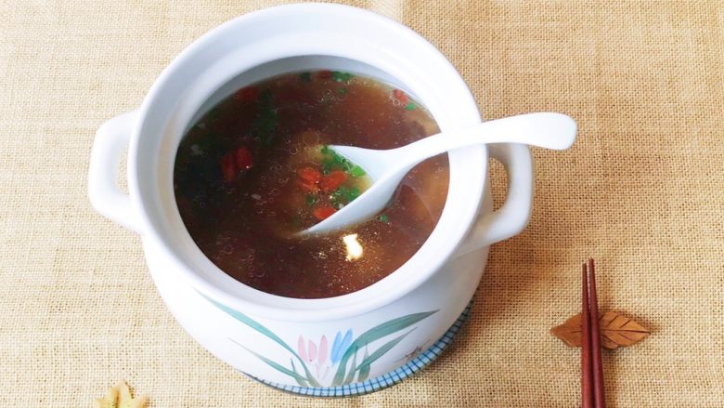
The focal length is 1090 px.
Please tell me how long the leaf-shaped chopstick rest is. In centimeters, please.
About 5.7 cm
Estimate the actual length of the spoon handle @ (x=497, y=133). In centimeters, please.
About 8.4 cm
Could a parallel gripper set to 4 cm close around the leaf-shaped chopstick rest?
Yep
